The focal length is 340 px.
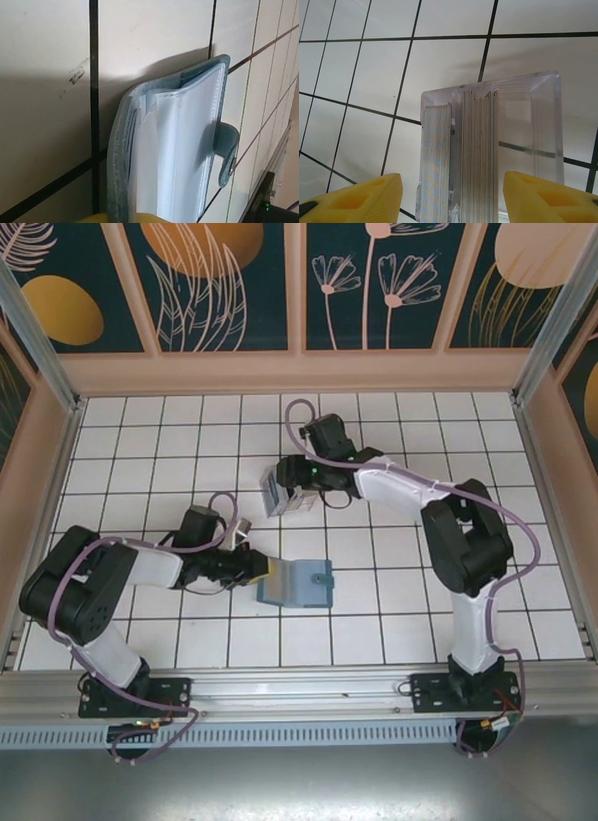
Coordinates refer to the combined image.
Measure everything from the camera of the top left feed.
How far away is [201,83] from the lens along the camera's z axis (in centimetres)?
16.3

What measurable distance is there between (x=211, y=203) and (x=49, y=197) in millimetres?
188

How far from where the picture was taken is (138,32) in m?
0.116

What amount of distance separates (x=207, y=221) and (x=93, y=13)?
21.2cm

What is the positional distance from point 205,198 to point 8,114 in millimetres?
177

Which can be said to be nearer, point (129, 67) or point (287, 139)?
point (129, 67)

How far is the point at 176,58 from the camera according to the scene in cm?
14.7

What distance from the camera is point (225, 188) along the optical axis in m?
0.295

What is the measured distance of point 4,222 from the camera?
3.11 inches

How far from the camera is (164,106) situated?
0.134m

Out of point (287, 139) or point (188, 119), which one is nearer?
point (188, 119)

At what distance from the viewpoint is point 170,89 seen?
13.7 cm

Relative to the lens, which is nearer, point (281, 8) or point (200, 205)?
point (200, 205)

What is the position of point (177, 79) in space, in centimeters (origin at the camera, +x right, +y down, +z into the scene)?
(1.1, -1.4, 14.4)

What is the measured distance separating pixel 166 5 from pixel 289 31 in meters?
0.335

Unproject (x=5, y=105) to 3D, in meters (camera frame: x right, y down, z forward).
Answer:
(-0.032, -0.001, 0.072)

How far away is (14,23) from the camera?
69mm
